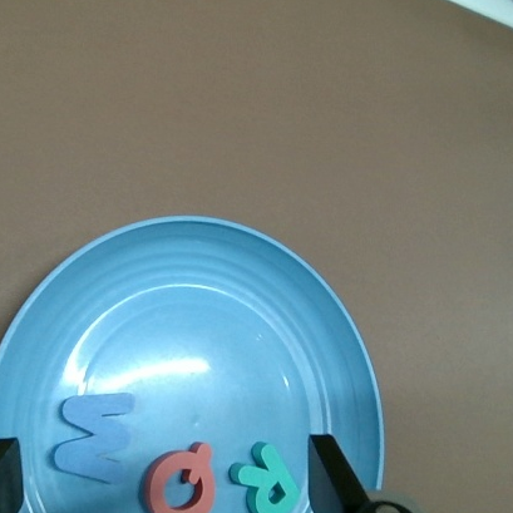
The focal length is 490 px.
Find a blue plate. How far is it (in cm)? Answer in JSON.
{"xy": [193, 316], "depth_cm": 24.9}
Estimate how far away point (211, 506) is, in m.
0.221
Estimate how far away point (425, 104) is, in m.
0.384
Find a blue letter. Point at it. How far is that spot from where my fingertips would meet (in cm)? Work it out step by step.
Where the fingertips would meet: pixel (166, 441), depth ≈ 16.4 cm
Blue letter: pixel (79, 457), depth ≈ 20.6 cm
Forward = object depth - fingertip depth = 20.6 - 16.4 = 4.2 cm
Right of the fingertips ≈ -4.0 cm
Down from the fingertips ≈ 2.2 cm
Straight-line distance = √(forward² + right² + down²) = √(4.2² + (-4.0)² + 2.2²) = 6.2 cm
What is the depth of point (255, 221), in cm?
28.7
